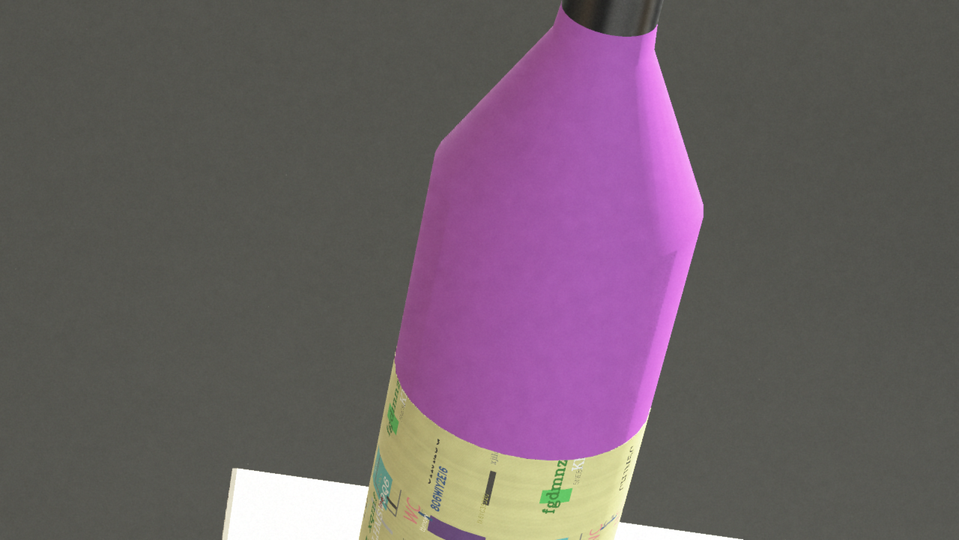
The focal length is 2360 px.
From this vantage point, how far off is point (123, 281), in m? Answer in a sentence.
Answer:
It's 2.44 m away.
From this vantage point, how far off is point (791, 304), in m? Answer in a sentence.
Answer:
It's 2.64 m away.
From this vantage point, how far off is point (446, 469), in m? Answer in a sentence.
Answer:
It's 0.77 m away.
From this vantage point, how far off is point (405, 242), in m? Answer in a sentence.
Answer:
It's 2.60 m away.
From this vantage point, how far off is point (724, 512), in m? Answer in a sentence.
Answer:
It's 2.30 m away.
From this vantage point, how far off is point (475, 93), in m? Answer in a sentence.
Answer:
It's 2.91 m away.
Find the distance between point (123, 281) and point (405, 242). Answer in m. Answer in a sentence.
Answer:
It's about 0.33 m.
